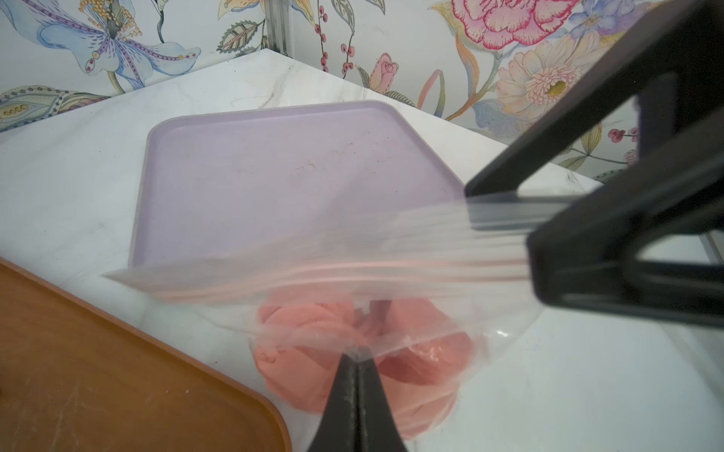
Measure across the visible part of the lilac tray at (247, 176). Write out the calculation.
Real size ~ 31.0 cm
Edges: (139, 196), (431, 149)
Apparent size = sqrt((431 - 139)**2 + (196 - 149)**2) = 296 px
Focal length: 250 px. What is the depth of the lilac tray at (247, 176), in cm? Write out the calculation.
Distance from the camera = focal length * real size / apparent size = 250 * 31.0 / 296 = 26.2 cm
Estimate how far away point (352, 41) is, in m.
0.492
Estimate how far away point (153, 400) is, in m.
0.142
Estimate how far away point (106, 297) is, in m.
0.174
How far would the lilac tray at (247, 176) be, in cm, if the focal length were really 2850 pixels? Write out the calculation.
Distance from the camera = focal length * real size / apparent size = 2850 * 31.0 / 296 = 298.5 cm
